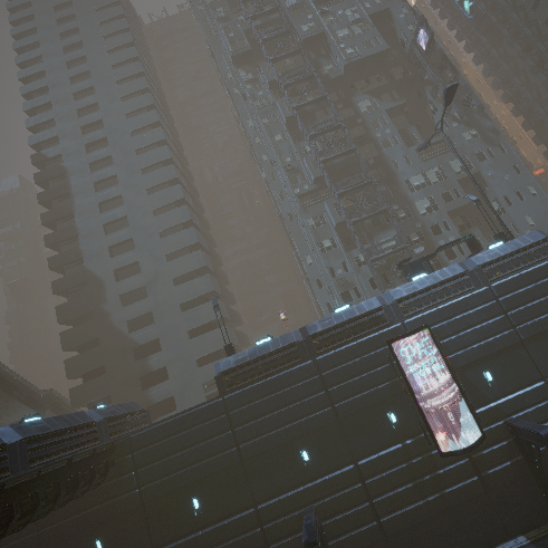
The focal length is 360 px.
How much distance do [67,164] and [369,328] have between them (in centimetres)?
4283

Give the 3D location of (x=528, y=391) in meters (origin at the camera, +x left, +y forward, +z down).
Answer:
(-14.63, 20.50, 6.64)

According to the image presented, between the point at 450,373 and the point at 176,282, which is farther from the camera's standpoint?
the point at 176,282

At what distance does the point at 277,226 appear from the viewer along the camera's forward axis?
71.7 m

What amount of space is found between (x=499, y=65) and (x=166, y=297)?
6242cm

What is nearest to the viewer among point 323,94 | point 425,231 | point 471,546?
point 471,546

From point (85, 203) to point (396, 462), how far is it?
1652 inches

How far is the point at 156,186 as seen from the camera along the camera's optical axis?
4349cm

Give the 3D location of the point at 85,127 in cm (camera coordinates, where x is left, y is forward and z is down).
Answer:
(2490, 4694, -1952)

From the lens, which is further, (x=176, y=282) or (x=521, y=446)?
(x=176, y=282)

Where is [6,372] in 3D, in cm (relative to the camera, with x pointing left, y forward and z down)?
(2367, 3373, 850)

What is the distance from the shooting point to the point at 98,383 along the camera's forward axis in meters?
38.1

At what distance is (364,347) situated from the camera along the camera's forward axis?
2215cm

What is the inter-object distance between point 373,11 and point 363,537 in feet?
174

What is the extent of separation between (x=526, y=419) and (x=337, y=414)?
34.5 ft

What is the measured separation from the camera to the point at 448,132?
136 ft

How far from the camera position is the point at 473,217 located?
138 ft

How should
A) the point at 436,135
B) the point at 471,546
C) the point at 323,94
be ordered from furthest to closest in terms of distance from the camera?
the point at 436,135 → the point at 323,94 → the point at 471,546

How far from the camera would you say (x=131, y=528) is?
21.7m

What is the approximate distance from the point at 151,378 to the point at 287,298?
116 ft

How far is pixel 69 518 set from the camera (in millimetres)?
22075

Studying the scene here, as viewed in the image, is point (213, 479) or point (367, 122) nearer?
point (213, 479)

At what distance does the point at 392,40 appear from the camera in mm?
44416
